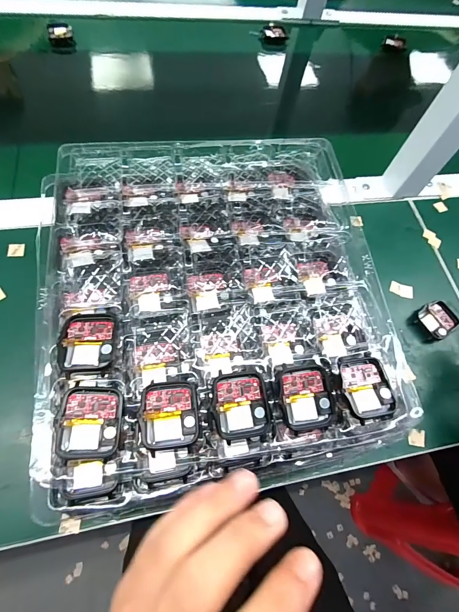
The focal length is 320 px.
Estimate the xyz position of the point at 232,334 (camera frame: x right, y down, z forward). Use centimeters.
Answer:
(0.3, 2.2, 24.4)

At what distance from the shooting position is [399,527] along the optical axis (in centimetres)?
81.2

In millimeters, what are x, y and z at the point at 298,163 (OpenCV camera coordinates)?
(72, -148, 330)

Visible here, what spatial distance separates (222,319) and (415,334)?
0.774 feet

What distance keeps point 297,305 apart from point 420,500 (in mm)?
820

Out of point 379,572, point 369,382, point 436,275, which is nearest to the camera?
point 369,382

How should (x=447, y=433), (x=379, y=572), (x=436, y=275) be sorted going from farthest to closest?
(x=379, y=572), (x=436, y=275), (x=447, y=433)

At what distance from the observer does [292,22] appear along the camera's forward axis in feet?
2.04

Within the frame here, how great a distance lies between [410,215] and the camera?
1.401 ft

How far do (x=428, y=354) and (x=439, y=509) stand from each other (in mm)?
644

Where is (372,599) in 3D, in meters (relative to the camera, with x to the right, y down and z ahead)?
(0.380, 0.778, 0.835)

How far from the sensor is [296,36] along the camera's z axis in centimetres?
64.5

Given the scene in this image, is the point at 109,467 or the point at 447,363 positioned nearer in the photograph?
the point at 109,467

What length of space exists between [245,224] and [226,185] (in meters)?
0.05

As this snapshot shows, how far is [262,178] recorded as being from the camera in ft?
1.03

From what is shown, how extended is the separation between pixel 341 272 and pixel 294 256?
0.140 feet

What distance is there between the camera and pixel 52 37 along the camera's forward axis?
496 millimetres

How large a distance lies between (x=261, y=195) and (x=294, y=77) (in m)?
0.57

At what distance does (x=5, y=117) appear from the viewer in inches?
38.88

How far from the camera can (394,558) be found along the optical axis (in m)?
0.88

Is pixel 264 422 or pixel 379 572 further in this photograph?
pixel 379 572

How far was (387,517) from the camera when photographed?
2.750 ft
